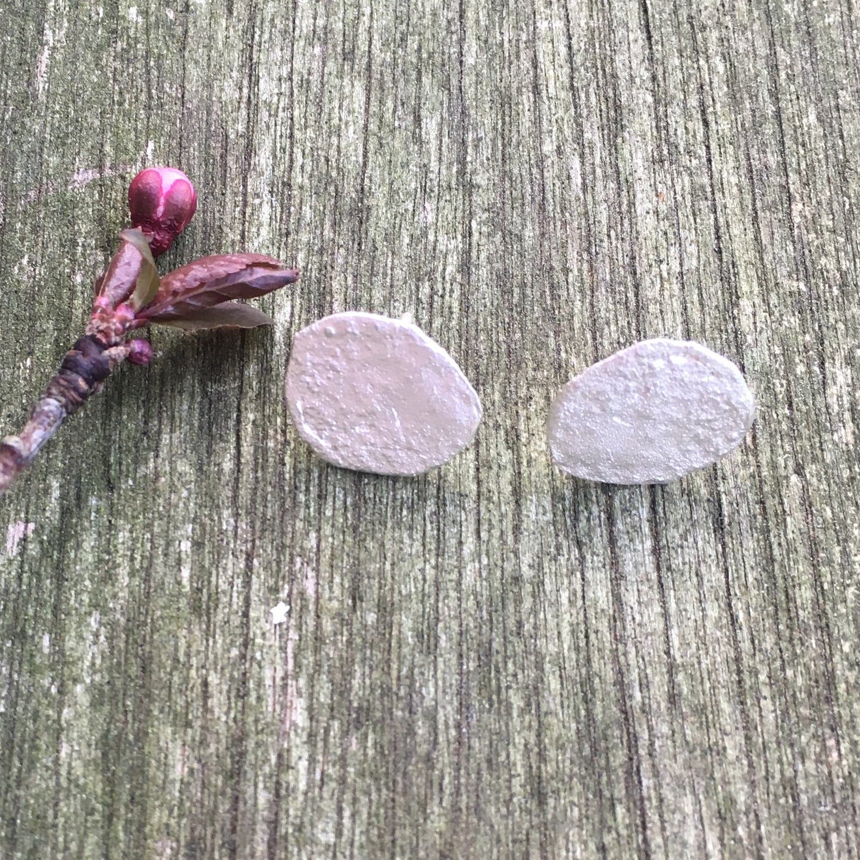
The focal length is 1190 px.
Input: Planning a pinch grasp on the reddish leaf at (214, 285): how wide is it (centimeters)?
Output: 0.4 cm.
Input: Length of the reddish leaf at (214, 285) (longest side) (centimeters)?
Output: 1.5 cm.
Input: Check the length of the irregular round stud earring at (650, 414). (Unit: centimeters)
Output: 1.9 cm.
